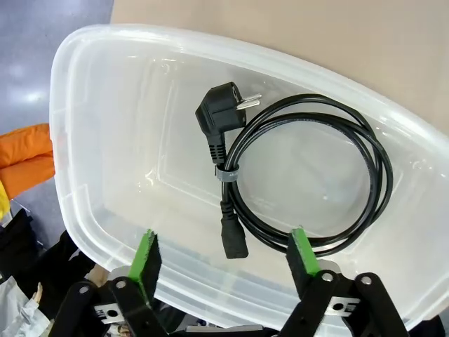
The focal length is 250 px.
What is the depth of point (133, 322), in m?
0.07
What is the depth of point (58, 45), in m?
1.25
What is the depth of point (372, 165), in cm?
18.4
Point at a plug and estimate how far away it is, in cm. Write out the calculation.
Location: (220, 114)
Opposite edges: (199, 106), (236, 128)
Apparent span = √((236 - 199)² + (128 - 106)²) = 43 px
Real span ≈ 3.3 cm
Depth = focal length × real span / apparent span = 250 × 3.3 / 43 = 19.2 cm
